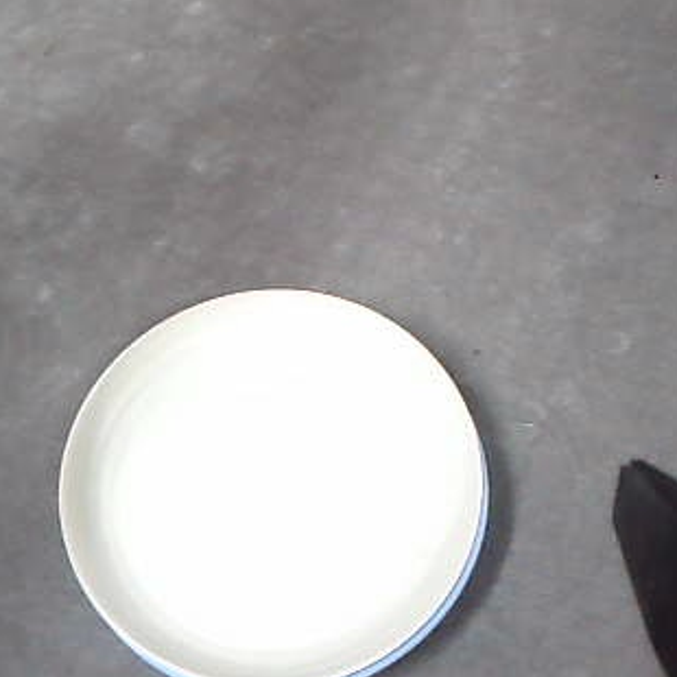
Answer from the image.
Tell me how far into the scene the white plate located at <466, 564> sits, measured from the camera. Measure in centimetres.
43.5 centimetres
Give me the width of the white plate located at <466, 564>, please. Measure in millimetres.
203 millimetres
